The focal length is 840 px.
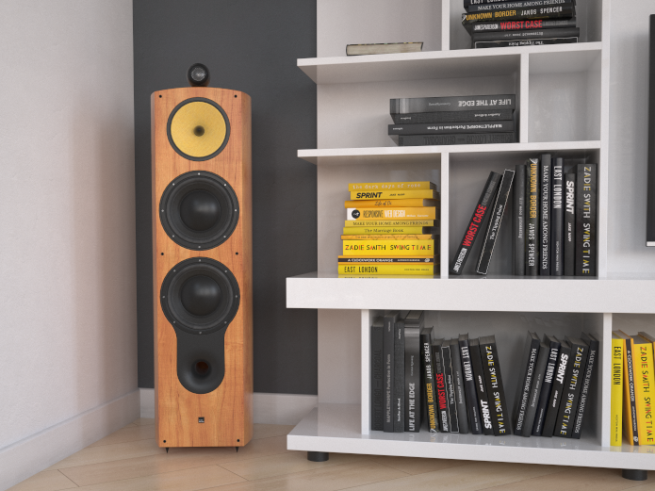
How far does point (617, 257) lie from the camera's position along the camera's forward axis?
2494 mm

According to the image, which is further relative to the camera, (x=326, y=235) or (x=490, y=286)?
(x=326, y=235)

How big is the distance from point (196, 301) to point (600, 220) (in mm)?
1090

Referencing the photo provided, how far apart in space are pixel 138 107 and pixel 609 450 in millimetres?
1774

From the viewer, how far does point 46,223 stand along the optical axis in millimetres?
2191

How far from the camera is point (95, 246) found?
8.13 ft

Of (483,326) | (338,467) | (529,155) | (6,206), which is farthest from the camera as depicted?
(483,326)

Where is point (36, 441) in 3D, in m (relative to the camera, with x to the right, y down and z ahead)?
(-0.75, 0.50, 2.09)

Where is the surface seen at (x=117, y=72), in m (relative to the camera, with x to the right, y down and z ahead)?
(-0.67, -0.55, 2.64)

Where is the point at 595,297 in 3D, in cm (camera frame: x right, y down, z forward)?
(65, 13, 207)

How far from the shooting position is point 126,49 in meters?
2.72

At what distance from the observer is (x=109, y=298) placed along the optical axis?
2572mm

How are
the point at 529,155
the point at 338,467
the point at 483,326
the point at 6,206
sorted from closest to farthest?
1. the point at 6,206
2. the point at 338,467
3. the point at 529,155
4. the point at 483,326

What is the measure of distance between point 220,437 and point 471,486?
70 cm

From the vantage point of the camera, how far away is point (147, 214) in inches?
109

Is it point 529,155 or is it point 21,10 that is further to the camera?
point 529,155

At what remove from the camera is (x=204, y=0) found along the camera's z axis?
2726 millimetres

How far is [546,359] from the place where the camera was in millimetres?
2198

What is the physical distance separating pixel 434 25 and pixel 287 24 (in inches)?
18.2

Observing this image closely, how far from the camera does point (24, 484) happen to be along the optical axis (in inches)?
78.5

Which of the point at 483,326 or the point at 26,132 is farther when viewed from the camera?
the point at 483,326

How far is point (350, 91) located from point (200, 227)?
682 mm

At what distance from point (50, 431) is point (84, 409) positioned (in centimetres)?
23
